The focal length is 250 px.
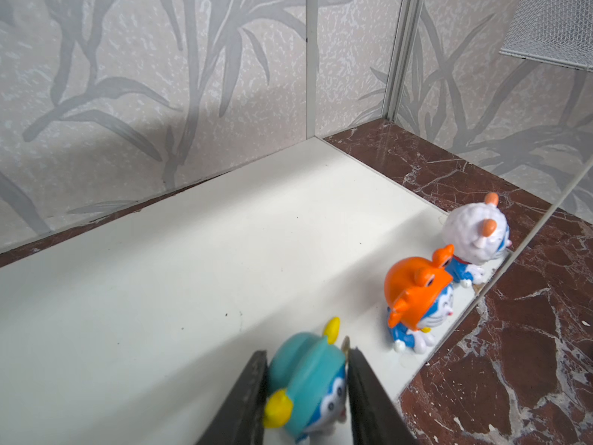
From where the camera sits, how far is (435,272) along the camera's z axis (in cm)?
9.8

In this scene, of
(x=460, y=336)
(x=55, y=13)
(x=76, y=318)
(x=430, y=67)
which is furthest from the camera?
(x=430, y=67)

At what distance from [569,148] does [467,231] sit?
54.0 centimetres

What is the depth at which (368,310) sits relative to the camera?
13.6 centimetres

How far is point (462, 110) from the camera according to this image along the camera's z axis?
0.57m

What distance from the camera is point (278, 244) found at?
17.1cm

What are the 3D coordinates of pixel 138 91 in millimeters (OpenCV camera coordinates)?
(-251, -195, 413)

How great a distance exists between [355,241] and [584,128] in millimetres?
544

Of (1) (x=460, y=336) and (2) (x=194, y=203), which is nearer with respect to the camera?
(2) (x=194, y=203)

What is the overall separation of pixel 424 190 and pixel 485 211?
0.38 meters

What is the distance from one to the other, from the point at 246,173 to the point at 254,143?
36.5cm

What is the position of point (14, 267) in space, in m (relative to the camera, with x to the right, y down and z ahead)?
(-0.176, 0.026, 0.167)

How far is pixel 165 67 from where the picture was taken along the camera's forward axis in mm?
414

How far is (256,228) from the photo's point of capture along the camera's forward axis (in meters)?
0.18

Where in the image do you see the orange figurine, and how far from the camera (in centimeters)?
[414,293], 9.6 centimeters

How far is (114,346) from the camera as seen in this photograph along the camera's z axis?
130 millimetres

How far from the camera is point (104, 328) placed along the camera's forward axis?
137 millimetres

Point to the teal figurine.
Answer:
(305, 380)

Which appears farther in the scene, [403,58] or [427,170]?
[403,58]
